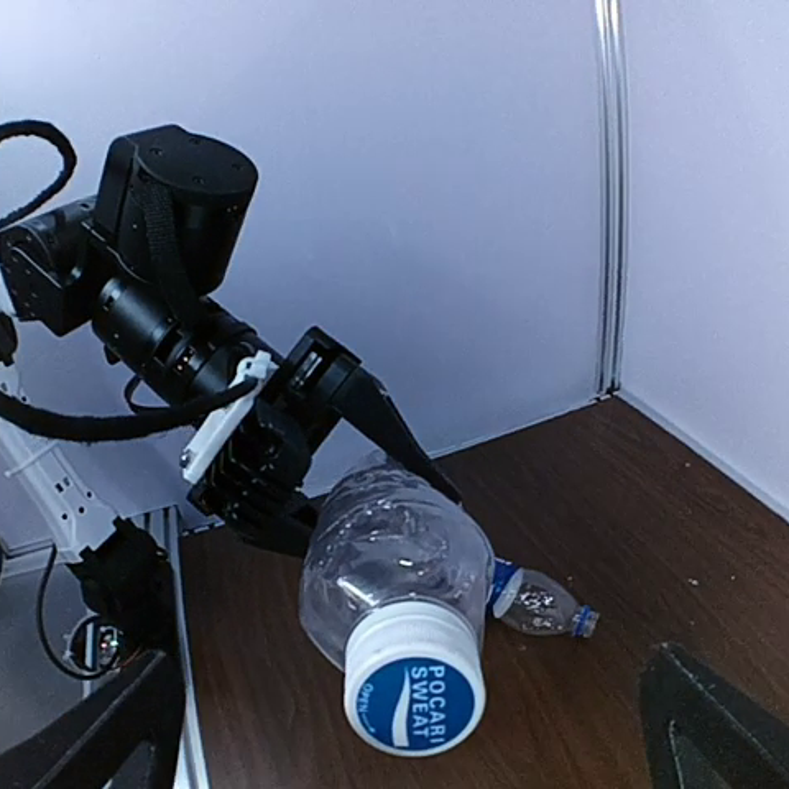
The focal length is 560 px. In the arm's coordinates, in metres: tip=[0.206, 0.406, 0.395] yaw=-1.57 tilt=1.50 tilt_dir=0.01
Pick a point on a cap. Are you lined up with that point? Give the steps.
Cap: pixel (415, 692)
Where the gripper would land if lowered straight down: (427, 746)
Error right in the picture ≈ -0.001 m
Error up in the picture ≈ 0.009 m
Picture right, in the arm's axes = (cos(yaw), sin(yaw)) = (cos(-1.57), sin(-1.57)) = (0.001, -1.000)
Picture up, in the arm's axes = (-sin(yaw), cos(yaw)) = (1.000, 0.001)
Move = error right × picture right + error up × picture up = -0.001 × (0.001, -1.000) + 0.009 × (1.000, 0.001) = (0.009, 0.001) m
Target = tip + move = (0.206, 0.406) + (0.009, 0.001) = (0.215, 0.407) m
Distance to move = √(0.009² + 0.001²) = 0.009 m
Lined up (within 0.02 m)? 0.009 < 0.02, so yes
